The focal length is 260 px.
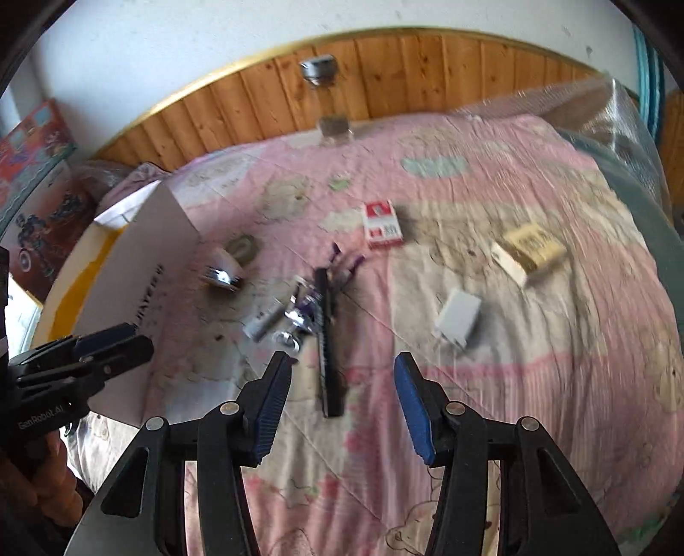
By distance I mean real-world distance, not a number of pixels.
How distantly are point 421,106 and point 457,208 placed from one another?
37.2cm

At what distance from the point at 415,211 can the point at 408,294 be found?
0.403 feet

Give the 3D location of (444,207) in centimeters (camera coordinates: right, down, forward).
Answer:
(12.8, -10.2, 29.8)

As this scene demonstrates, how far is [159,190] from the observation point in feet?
0.916

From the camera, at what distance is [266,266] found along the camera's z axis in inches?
11.84

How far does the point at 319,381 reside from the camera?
0.682 ft

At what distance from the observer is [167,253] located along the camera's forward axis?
0.970ft

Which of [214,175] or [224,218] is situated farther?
[214,175]

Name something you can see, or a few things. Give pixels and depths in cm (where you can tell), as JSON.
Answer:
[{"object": "black marker", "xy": [327, 342], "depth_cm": 21.3}, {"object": "white charger", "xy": [457, 318], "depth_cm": 19.7}, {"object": "white cardboard box", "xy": [141, 273], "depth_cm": 24.4}, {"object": "colourful toy carton", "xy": [34, 184]}, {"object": "beige box", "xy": [530, 253], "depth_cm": 20.5}]

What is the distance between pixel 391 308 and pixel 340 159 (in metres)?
0.307

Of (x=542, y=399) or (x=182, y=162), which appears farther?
(x=182, y=162)

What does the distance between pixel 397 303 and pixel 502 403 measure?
129mm

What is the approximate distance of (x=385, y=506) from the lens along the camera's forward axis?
0.139 meters

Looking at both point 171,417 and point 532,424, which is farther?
point 171,417

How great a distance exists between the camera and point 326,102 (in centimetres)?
39.5

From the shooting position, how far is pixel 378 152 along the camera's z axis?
1.347 ft

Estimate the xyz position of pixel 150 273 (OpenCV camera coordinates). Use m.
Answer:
(-0.235, -0.020, 0.260)

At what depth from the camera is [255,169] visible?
47.5cm
